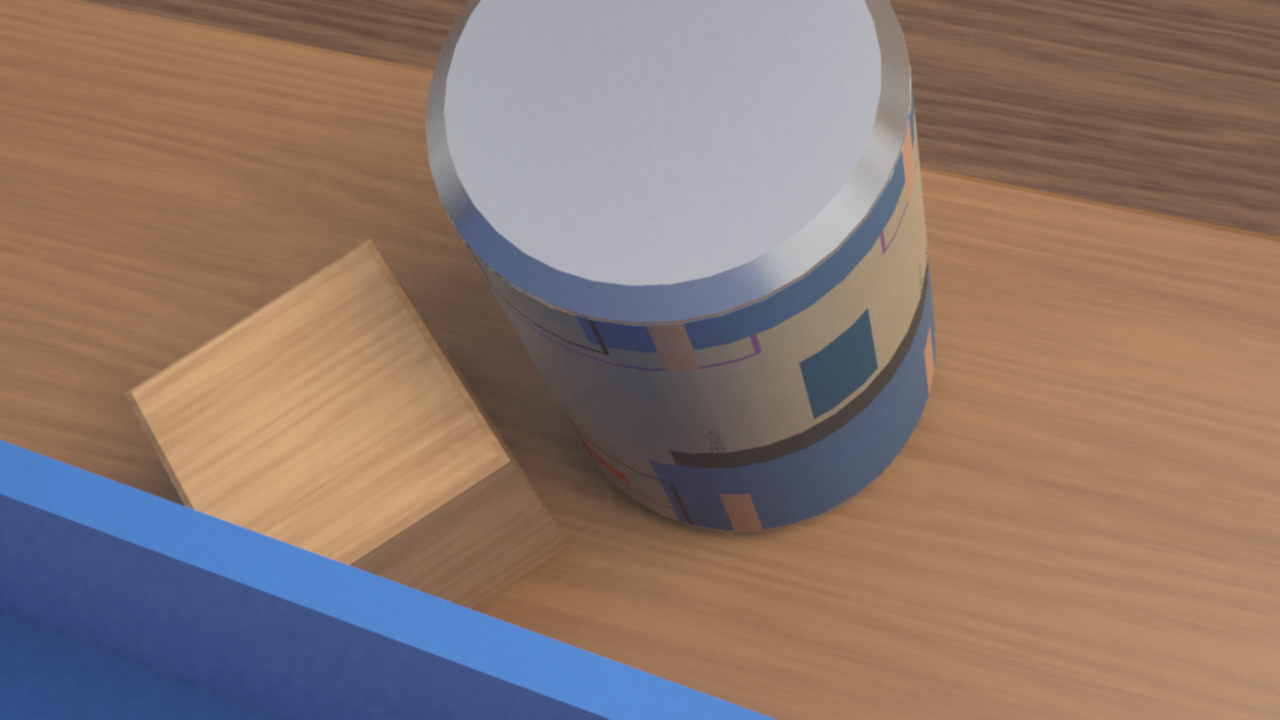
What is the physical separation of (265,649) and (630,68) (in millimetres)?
101

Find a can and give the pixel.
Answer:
(700, 237)

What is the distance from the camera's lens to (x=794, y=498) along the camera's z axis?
0.36 meters

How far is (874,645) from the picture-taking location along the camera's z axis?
371mm

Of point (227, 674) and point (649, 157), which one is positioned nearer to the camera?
point (649, 157)

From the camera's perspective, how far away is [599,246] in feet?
0.95

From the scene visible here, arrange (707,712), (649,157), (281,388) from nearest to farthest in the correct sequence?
(707,712)
(649,157)
(281,388)

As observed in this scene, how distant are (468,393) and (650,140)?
3.00 inches

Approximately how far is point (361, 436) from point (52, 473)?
0.416 ft

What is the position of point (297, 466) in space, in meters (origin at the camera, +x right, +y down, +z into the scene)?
(-0.060, 0.019, 0.347)

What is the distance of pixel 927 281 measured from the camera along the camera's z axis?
1.149ft

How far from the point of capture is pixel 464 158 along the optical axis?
298 millimetres

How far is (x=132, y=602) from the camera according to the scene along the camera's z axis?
0.28 m

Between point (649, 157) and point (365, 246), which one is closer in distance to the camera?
point (649, 157)

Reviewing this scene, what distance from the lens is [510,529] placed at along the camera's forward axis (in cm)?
36.6

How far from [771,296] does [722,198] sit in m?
0.02

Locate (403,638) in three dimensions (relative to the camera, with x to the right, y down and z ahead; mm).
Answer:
(-25, 29, 207)

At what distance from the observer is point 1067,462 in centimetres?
37.8
